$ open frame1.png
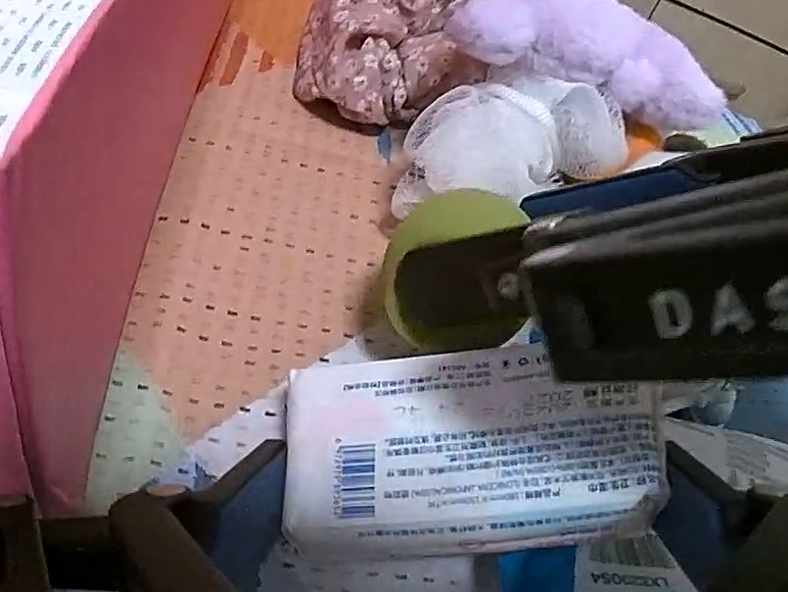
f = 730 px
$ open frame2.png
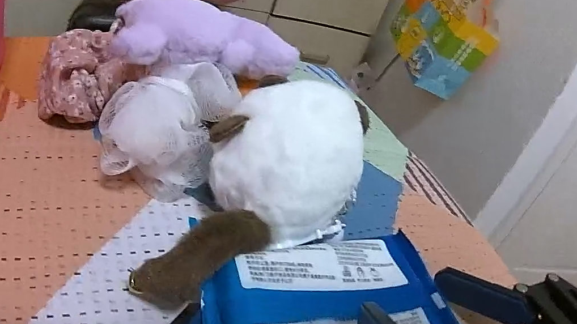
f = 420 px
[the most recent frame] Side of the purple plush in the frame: left.
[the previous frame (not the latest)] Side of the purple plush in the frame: right.
